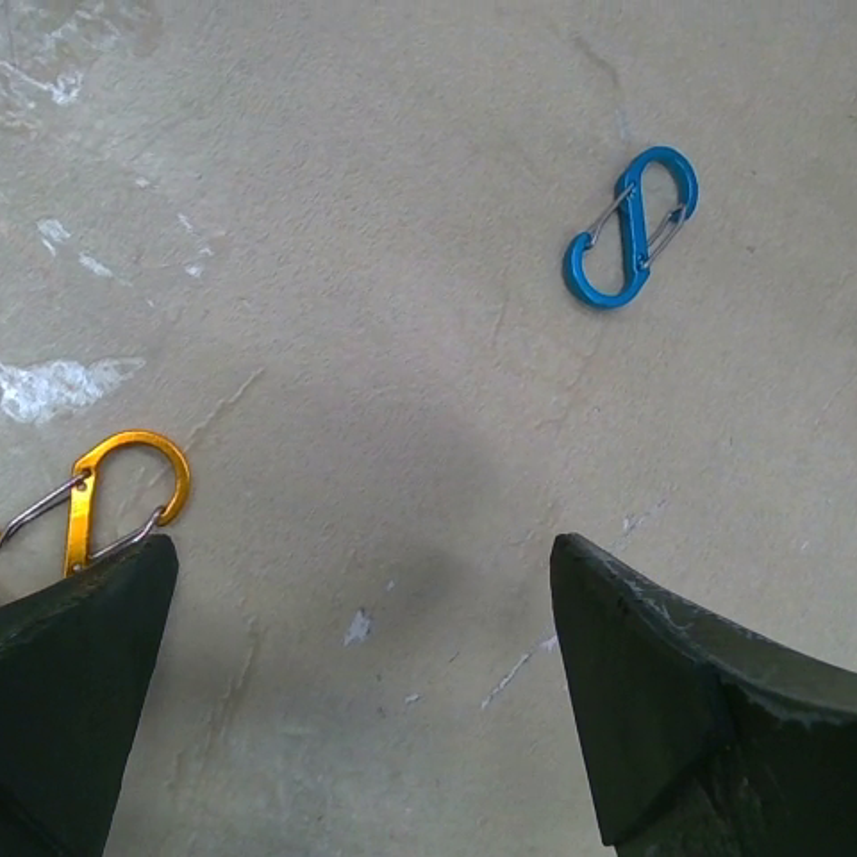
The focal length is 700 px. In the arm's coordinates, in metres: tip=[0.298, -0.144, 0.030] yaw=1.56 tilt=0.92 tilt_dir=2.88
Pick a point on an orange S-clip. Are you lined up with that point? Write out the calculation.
Orange S-clip: at (75, 520)
Going straight down, the gripper lands at: (339, 542)
Gap right in the picture ≈ -0.058 m
Gap up in the picture ≈ 0.006 m
Picture right, in the arm's axes = (cos(yaw), sin(yaw)) = (cos(1.56), sin(1.56)) = (0.011, 1.000)
Picture up, in the arm's axes = (-sin(yaw), cos(yaw)) = (-1.000, 0.011)
Move = gap right × picture right + gap up × picture up = -0.058 × (0.011, 1.000) + 0.006 × (-1.000, 0.011) = (-0.007, -0.058) m
Target = tip + move = (0.298, -0.144) + (-0.007, -0.058) = (0.291, -0.202) m
Distance to move = √((-0.007)² + (-0.058)²) = 0.058 m
Lined up (within 0.02 m)? 0.058 ≥ 0.02, so no
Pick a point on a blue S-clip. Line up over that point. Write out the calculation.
Blue S-clip: at (631, 229)
Going straight down, the gripper lands at: (339, 542)
Gap right in the picture ≈ 0.076 m
Gap up in the picture ≈ 0.082 m
Picture right, in the arm's axes = (cos(yaw), sin(yaw)) = (cos(1.56), sin(1.56)) = (0.011, 1.000)
Picture up, in the arm's axes = (-sin(yaw), cos(yaw)) = (-1.000, 0.011)
Move = gap right × picture right + gap up × picture up = 0.076 × (0.011, 1.000) + 0.082 × (-1.000, 0.011) = (-0.081, 0.077) m
Target = tip + move = (0.298, -0.144) + (-0.081, 0.077) = (0.217, -0.067) m
Distance to move = √((-0.081)² + 0.077²) = 0.112 m
Lined up before the move (within 0.02 m)? 0.112 ≥ 0.02, so no
